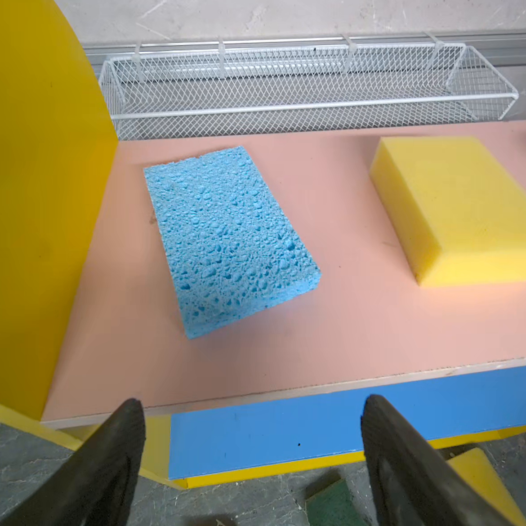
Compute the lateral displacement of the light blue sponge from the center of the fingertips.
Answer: Left 17 mm
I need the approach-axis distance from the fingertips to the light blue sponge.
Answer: Roughly 96 mm
